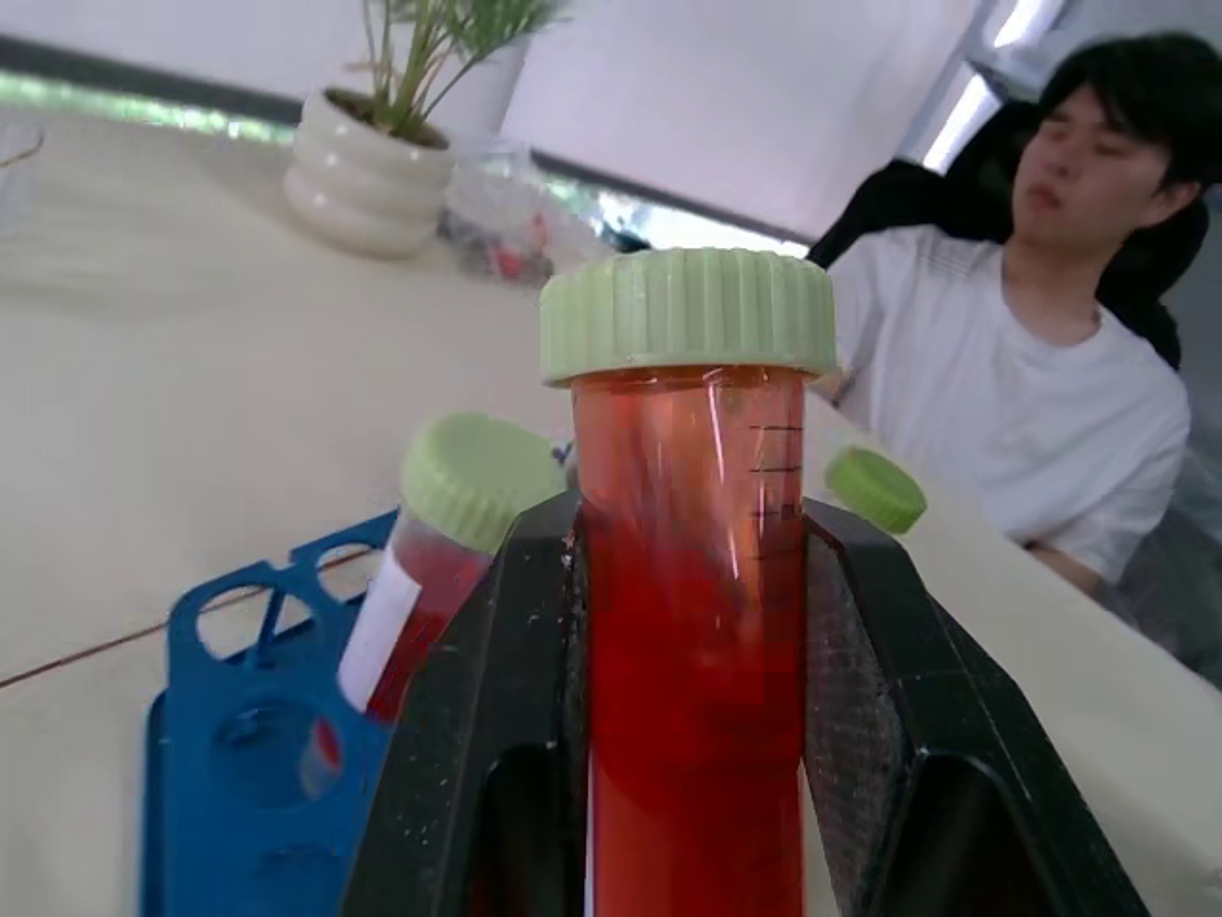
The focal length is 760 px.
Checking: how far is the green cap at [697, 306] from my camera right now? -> That's 7.9 cm.
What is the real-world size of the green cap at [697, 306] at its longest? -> Somewhere around 3.4 cm.
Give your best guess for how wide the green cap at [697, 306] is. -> 1.2 cm wide.
